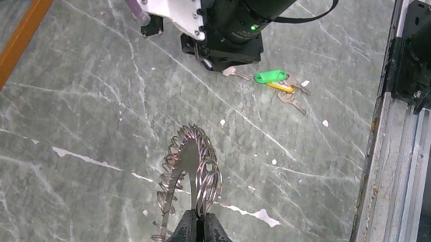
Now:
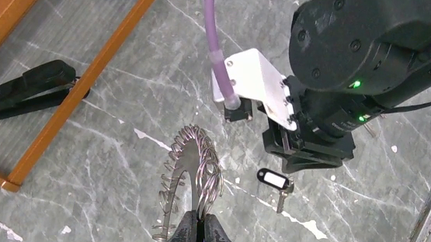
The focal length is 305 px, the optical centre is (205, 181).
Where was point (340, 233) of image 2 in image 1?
[292, 216]
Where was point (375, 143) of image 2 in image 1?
[307, 121]
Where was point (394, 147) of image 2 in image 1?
[325, 122]
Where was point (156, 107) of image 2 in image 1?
[74, 119]
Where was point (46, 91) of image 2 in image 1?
out of view
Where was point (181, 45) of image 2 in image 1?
[90, 49]
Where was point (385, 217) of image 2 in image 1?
[330, 191]
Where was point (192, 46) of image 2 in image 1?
[103, 48]
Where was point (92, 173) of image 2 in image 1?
[9, 206]
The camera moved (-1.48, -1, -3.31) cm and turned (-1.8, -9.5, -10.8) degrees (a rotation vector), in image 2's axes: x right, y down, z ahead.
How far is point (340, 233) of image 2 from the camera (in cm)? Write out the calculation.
Same point in image 1: (292, 216)
Lens distortion: small
With the camera's turn undone = (292, 216) rotated by (1.8, 9.5, 10.8) degrees = (341, 230)
Shift in y = 230 - 233 = -3 px, too small to triangulate
Estimated depth ~ 43.6 cm
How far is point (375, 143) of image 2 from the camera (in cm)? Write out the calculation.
Same point in image 1: (307, 121)
Lens distortion: small
With the camera's turn undone = (307, 121) rotated by (1.8, 9.5, 10.8) degrees = (379, 133)
Shift in y = 133 - 143 = -10 px
Pixels from centre = 133 - 181 = -48 px
Depth = (focal length * move down - pixels from centre * move ahead) / shift = (305 * (-1) - (-48) * (-3.31)) / (-10) = (-305 - 158.88) / (-10) = -463.88 / (-10) = 46.4 cm
